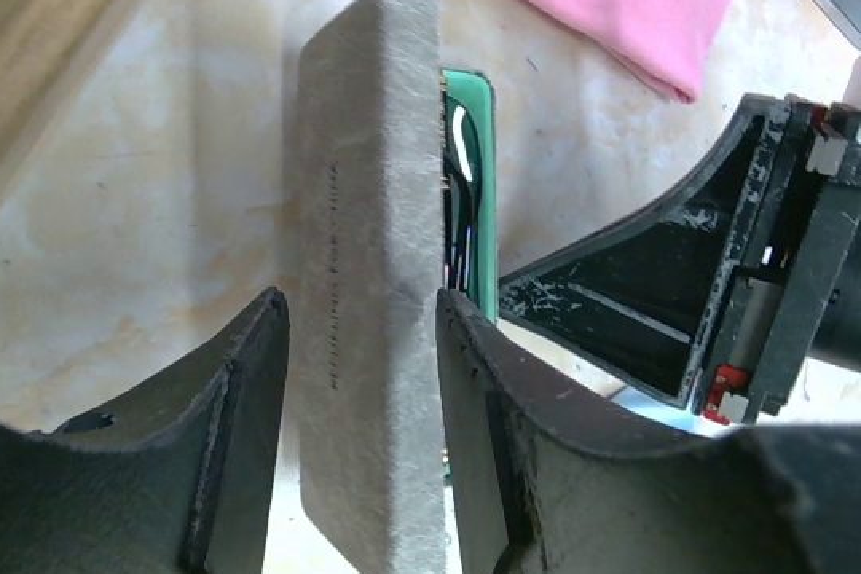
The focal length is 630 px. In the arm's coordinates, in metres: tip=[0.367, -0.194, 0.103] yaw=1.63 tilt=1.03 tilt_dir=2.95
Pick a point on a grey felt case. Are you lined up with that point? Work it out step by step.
Grey felt case: pixel (362, 321)
Where the gripper would land if lowered straight down: (316, 304)
Gap right in the image ≈ 0.006 m
Gap up in the image ≈ -0.004 m
Image right, in the arm's axes = (cos(yaw), sin(yaw)) = (cos(1.63), sin(1.63)) = (-0.059, 0.998)
Image up, in the arm's axes = (-sin(yaw), cos(yaw)) = (-0.998, -0.059)
Move = gap right × image right + gap up × image up = 0.006 × (-0.059, 0.998) + (-0.004) × (-0.998, -0.059) = (0.004, 0.006) m
Target = tip + move = (0.367, -0.194) + (0.004, 0.006) = (0.371, -0.188) m
Length of the move = √(0.004² + 0.006²) = 0.007 m
Lined up (within 0.02 m)? 0.007 < 0.02, so yes
